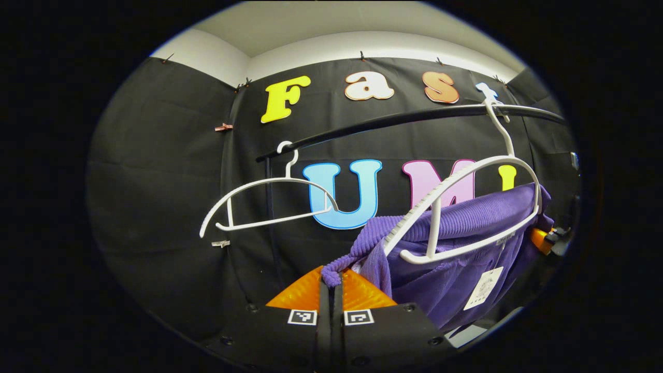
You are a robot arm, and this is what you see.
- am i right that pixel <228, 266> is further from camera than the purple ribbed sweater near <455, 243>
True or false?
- true
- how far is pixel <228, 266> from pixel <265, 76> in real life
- 137.3 centimetres
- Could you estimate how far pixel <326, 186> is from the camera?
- 68.6 centimetres
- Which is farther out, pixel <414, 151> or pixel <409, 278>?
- pixel <414, 151>
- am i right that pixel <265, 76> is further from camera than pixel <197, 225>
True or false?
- true
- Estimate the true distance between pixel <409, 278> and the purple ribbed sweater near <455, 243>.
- 6.5 centimetres
